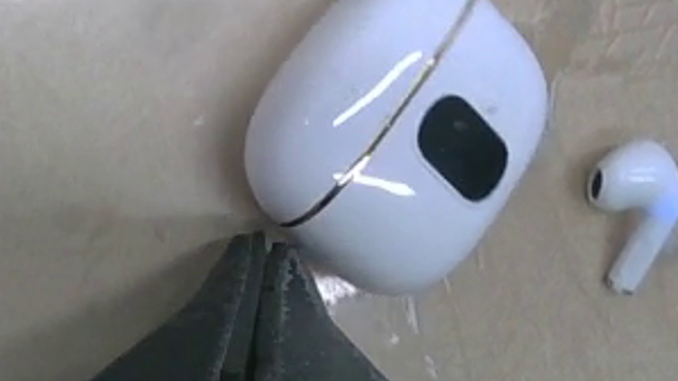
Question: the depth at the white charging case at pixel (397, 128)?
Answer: ~138mm

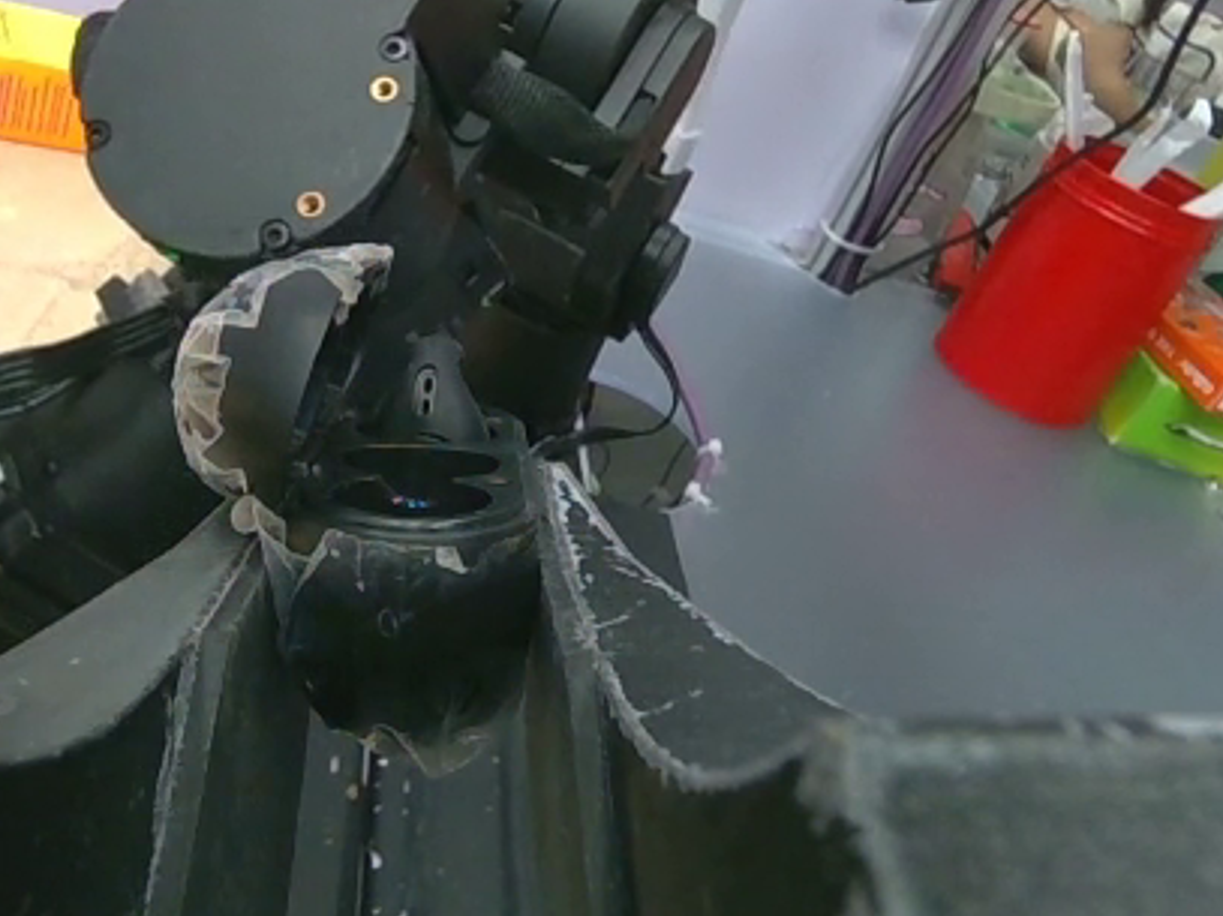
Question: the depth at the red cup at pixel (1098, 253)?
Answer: ~675mm

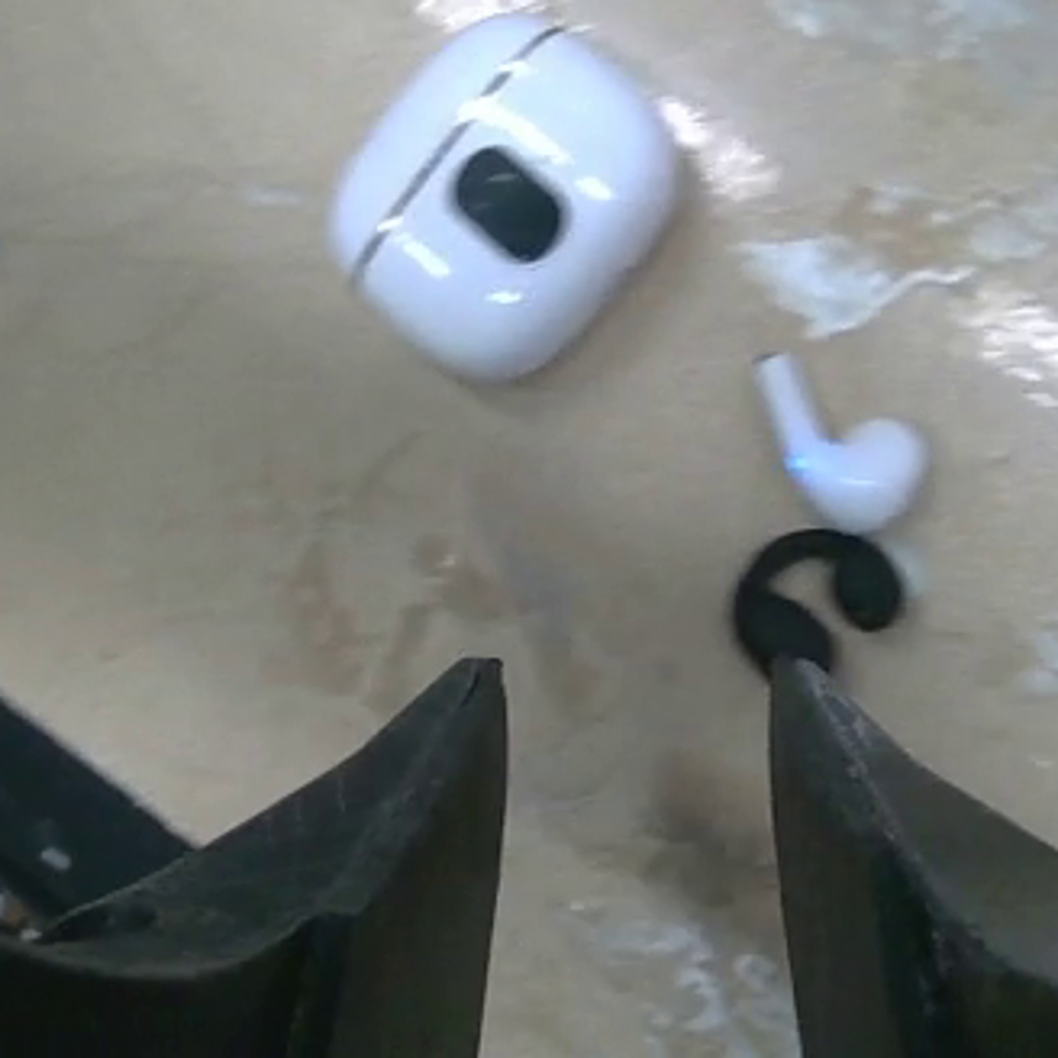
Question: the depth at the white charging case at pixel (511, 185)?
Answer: ~187mm

